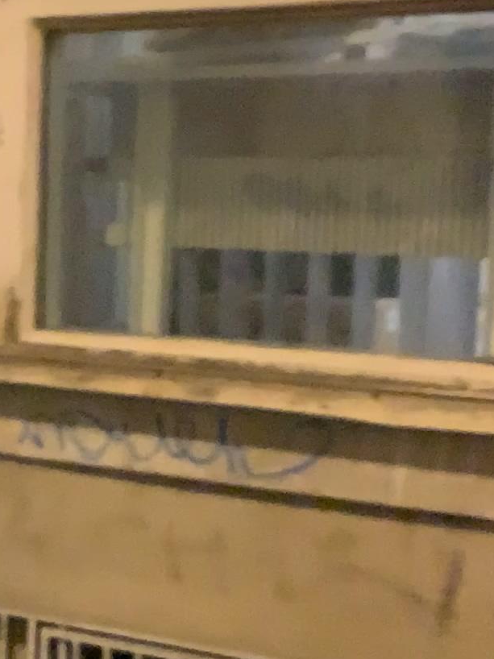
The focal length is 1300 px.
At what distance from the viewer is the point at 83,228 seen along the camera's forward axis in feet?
7.29

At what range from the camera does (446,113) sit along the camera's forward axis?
168 cm

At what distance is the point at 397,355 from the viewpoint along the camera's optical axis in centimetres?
166

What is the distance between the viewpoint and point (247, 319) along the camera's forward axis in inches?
75.1

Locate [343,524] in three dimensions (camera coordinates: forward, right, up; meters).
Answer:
(1.68, 0.12, -0.25)

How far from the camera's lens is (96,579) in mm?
1829

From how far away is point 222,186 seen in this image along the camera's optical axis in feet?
6.38

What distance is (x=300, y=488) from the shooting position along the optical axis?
170cm

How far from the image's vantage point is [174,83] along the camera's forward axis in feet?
6.57

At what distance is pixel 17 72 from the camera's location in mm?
1840
